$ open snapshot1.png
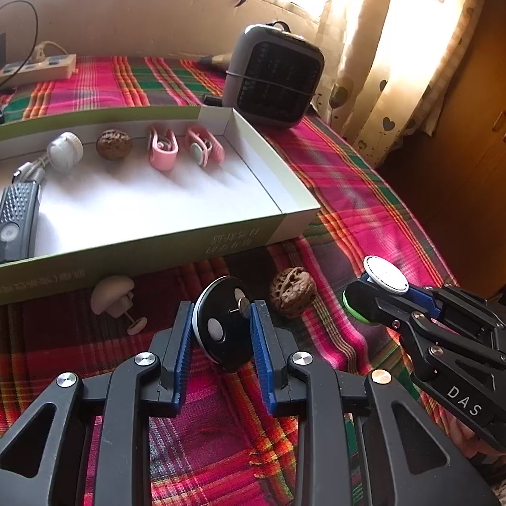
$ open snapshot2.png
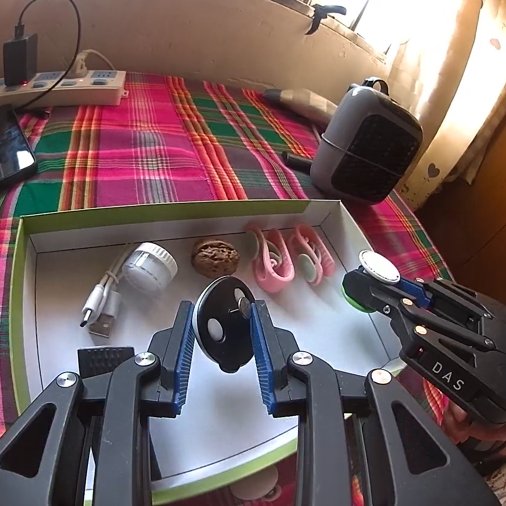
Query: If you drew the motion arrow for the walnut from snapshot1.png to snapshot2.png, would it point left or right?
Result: Left.
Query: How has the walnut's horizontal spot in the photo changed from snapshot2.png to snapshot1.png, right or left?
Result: Right.
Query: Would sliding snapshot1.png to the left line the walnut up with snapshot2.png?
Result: Yes.
